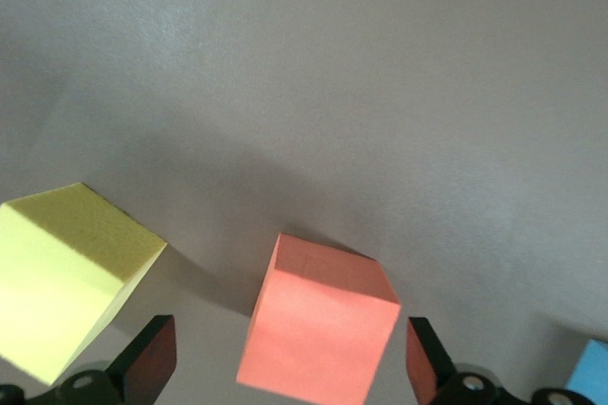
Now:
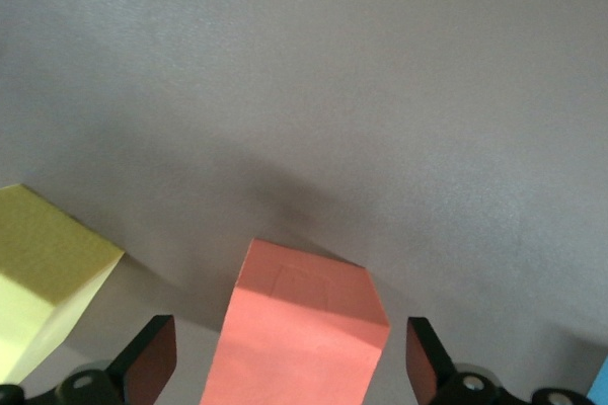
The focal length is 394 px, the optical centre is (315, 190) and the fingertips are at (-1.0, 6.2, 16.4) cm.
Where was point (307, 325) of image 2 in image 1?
[331, 302]
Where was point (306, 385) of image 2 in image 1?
[329, 353]
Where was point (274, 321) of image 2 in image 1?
[304, 297]
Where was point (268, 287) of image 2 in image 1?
[299, 269]
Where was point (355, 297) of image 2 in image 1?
[370, 281]
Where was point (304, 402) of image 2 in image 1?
[327, 368]
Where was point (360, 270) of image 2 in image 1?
[372, 262]
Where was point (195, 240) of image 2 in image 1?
[228, 233]
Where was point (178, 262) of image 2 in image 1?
[213, 253]
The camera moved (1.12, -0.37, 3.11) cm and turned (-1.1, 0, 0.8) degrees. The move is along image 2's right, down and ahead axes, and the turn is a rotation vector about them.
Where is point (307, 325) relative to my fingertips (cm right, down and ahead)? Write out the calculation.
Same point in image 1: (331, 302)
Lens distortion: small
With the camera's turn undone = (331, 302) rotated by (1.1, 0, -0.8) degrees = (332, 294)
Parallax in y = 294 - 325 = -31 px
Pixels from centre = 294 - 190 = 104 px
Depth = (focal length · move down - pixels from centre · move ahead) / parallax = (394 · (-0.37) - 104 · 3.11) / (-31) = (-145.78 - 323.44) / (-31) = -469.22 / (-31) = 15.1 cm
Right of the camera = (x - centre x) · depth / focal length = (307 - 315) · 15.1 / 394 = -0.3 cm
Down from the camera = (y - centre y) · depth / focal length = (325 - 190) · 15.1 / 394 = 5.2 cm
From the fingertips = (right, down, depth) - fingertips = (-0.3, 5.2, 15.1) - (-1.0, 6.2, 16.4) = (0.7, -1.0, -1.3) cm
Between the fingers? maybe
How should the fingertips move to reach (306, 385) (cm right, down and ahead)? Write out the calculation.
Same point in image 1: (329, 353)
Lens distortion: small
With the camera's turn undone = (329, 353) rotated by (1.1, 0, -0.8) degrees = (331, 344)
Parallax in y = 344 - 385 = -41 px
Pixels from centre = 344 - 190 = 154 px
Depth = (focal length · move down - pixels from centre · move ahead) / parallax = (394 · (-0.37) - 154 · 3.11) / (-41) = (-145.78 - 478.94) / (-41) = -624.72 / (-41) = 15.2 cm
Right of the camera = (x - centre x) · depth / focal length = (306 - 315) · 15.2 / 394 = -0.3 cm
Down from the camera = (y - centre y) · depth / focal length = (385 - 190) · 15.2 / 394 = 7.5 cm
From the fingertips = (right, down, depth) - fingertips = (-0.3, 7.5, 15.2) - (-1.0, 6.2, 16.4) = (0.7, 1.3, -1.2) cm
Between the fingers? maybe
